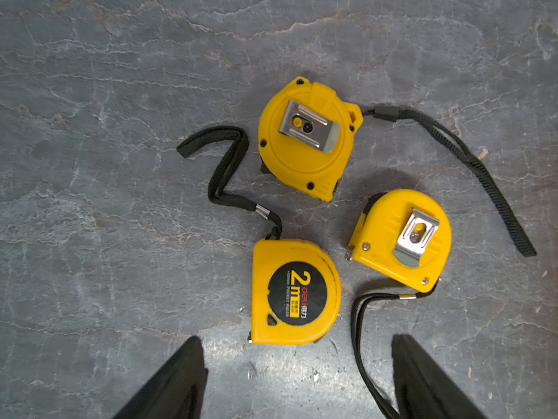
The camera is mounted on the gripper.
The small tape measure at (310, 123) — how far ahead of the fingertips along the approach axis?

Roughly 9.6 centimetres ahead of the tips.

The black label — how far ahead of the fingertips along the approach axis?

Roughly 5.6 centimetres ahead of the tips.

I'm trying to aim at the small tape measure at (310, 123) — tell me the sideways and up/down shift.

Correction is 0.9 centimetres right and 5.7 centimetres up.

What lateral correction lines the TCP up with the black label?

Looks like 0.2 centimetres right.

